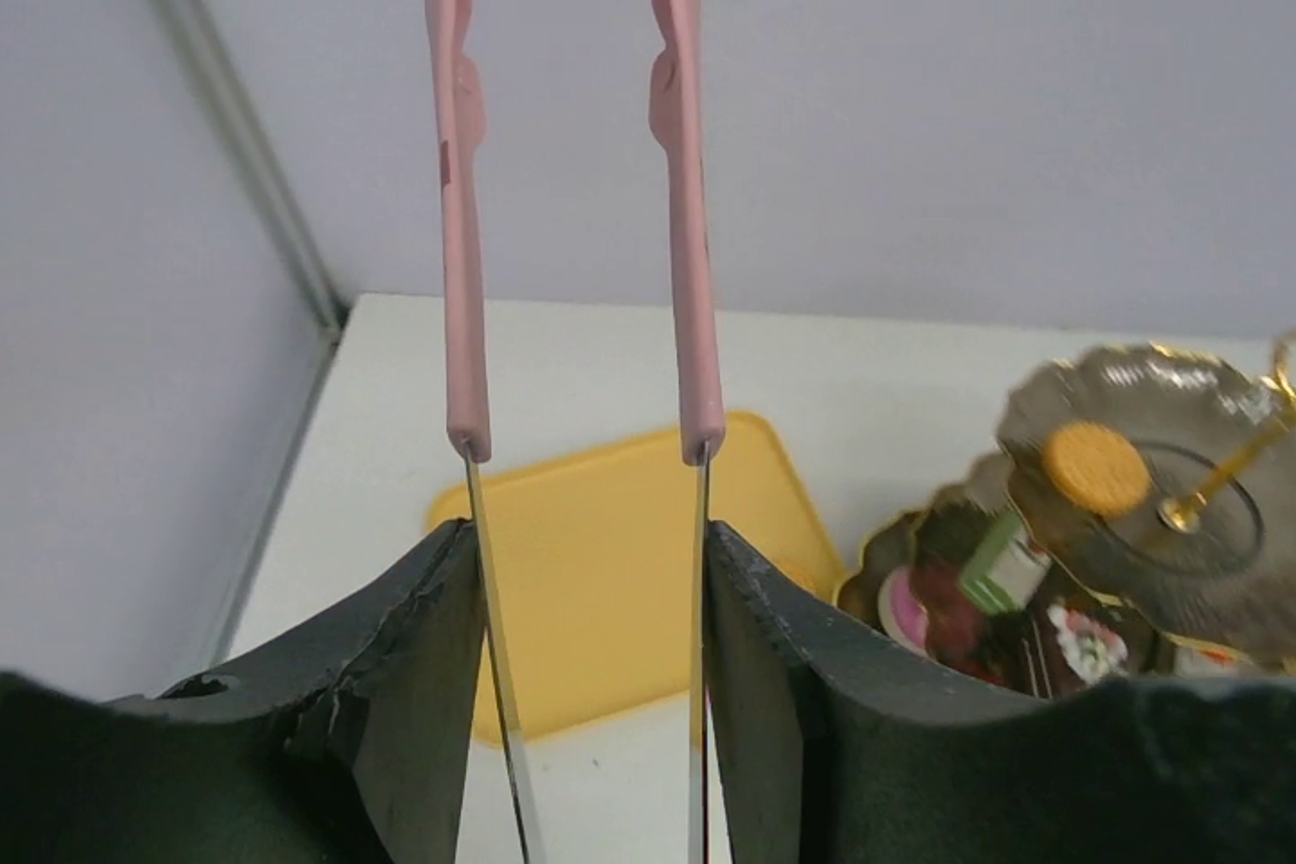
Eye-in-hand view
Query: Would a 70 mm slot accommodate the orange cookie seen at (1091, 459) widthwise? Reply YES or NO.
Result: YES
